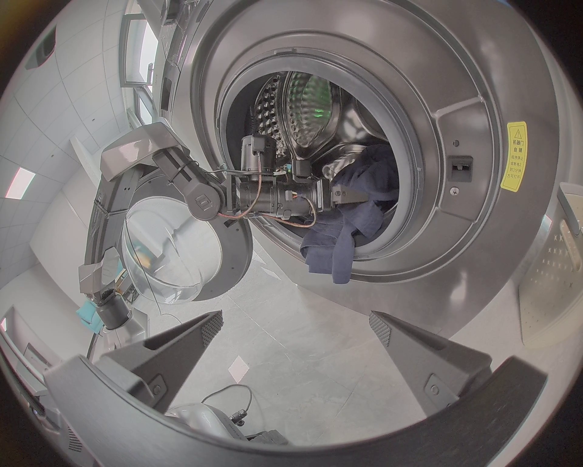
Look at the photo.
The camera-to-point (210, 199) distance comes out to eight inches.
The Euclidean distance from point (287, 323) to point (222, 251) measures fifteen inches.
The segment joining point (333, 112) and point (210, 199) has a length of fourteen inches.
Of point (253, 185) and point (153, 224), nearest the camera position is point (253, 185).
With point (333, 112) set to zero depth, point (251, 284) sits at twenty inches.
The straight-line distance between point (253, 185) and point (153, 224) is twelve inches.
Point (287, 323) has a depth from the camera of twenty-two inches.
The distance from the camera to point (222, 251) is fifteen inches.
